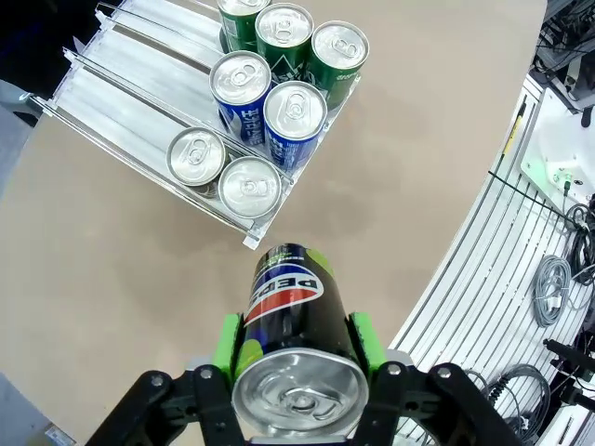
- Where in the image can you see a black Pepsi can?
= (286, 295)
